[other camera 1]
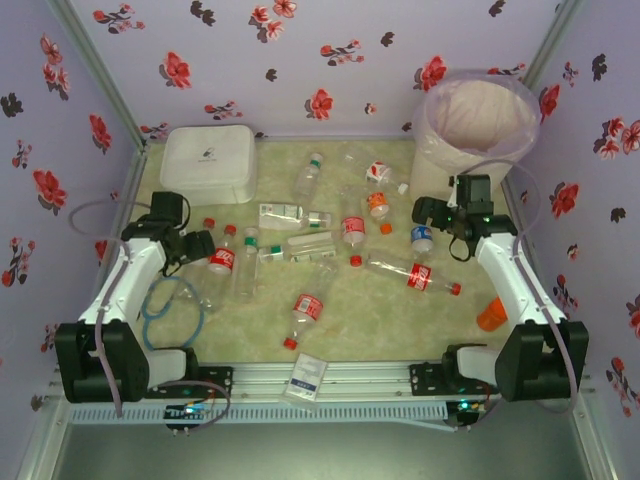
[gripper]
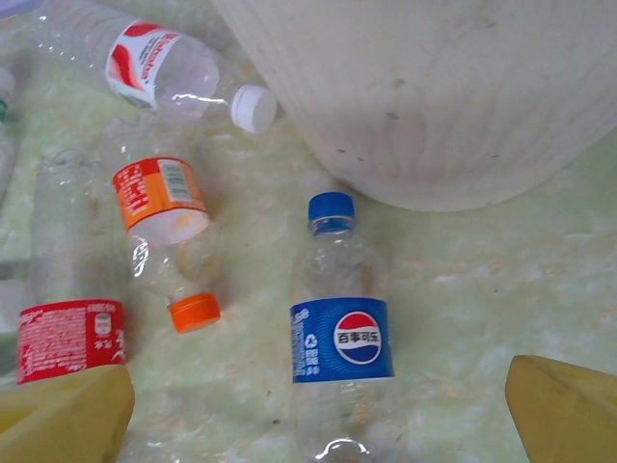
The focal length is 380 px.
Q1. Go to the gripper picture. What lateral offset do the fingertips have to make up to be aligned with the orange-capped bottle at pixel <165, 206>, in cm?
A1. left by 9cm

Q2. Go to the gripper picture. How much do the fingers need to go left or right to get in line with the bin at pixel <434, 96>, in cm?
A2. right by 4cm

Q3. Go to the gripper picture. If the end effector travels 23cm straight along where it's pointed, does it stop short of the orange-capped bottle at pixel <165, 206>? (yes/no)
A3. no

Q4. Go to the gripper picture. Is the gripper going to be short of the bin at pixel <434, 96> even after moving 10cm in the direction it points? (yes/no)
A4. no

